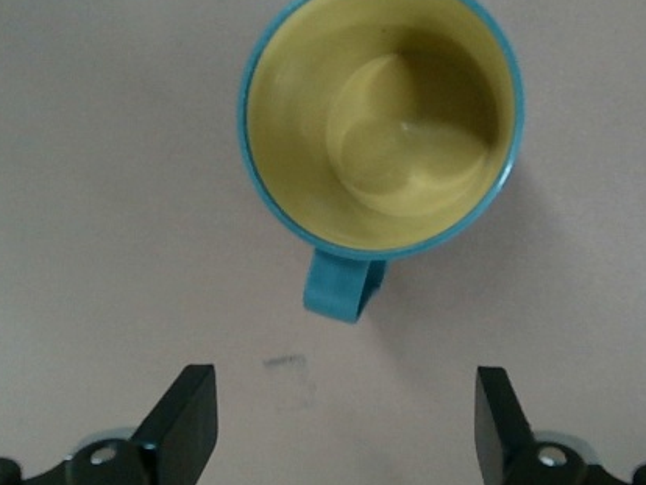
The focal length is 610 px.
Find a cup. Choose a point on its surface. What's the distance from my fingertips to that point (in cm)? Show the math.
Where the fingertips would meet: at (344, 414), depth ~ 16.4 cm
Cup: at (381, 117), depth ~ 26.6 cm
Forward = object depth - fingertip depth = 26.6 - 16.4 = 10.2 cm
Right of the fingertips ~ 1.0 cm
Down from the fingertips ~ -9.2 cm
Total distance = sqrt(forward**2 + right**2 + down**2) = sqrt(10.2**2 + 1.0**2 + (-9.2)**2) = 13.8 cm
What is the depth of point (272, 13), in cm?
27.3
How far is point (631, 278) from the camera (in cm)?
25.4
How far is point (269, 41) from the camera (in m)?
0.173
